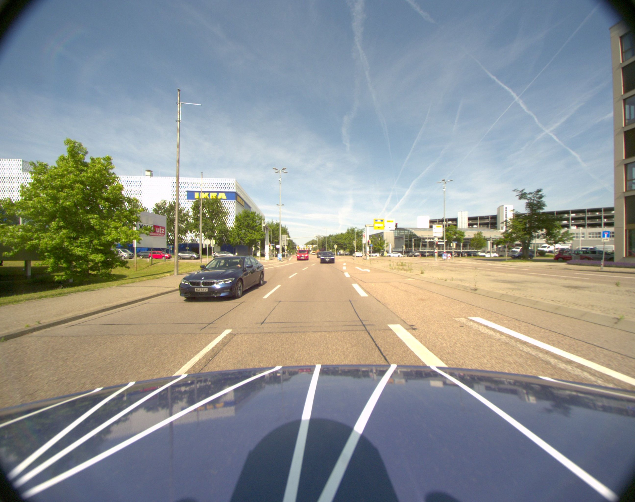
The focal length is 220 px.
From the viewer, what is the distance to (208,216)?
7042 cm

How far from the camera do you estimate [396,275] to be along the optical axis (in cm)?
1450

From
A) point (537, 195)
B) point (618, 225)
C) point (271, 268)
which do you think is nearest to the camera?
point (271, 268)

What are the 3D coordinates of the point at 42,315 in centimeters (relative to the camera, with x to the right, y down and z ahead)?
(-709, 158, 573)

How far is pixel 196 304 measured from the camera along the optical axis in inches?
286

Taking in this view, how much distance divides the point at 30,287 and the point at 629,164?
56.7m

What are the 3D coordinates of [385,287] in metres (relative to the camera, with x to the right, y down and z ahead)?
(3.02, 1.51, 10.02)

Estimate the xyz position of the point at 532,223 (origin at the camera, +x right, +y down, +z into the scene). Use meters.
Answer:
(34.06, -4.74, 35.45)

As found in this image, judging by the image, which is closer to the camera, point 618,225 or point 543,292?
point 543,292

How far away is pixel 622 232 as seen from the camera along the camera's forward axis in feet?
79.2

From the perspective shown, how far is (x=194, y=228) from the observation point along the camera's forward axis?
68.9 metres

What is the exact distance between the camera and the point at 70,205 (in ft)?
37.1

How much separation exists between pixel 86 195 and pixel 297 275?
12.8 m

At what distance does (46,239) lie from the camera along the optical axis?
10.7 m

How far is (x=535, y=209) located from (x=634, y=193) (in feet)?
37.6

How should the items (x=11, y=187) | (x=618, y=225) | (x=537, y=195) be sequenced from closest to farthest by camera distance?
1. (x=618, y=225)
2. (x=537, y=195)
3. (x=11, y=187)

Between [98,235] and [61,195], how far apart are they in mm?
2464

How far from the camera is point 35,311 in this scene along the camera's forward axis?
19.8 ft

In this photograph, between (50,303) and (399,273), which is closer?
(50,303)

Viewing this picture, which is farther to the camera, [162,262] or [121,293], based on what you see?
[162,262]

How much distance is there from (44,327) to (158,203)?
79.7m

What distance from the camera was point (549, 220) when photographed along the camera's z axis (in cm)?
3442

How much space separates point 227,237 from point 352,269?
62.3 meters
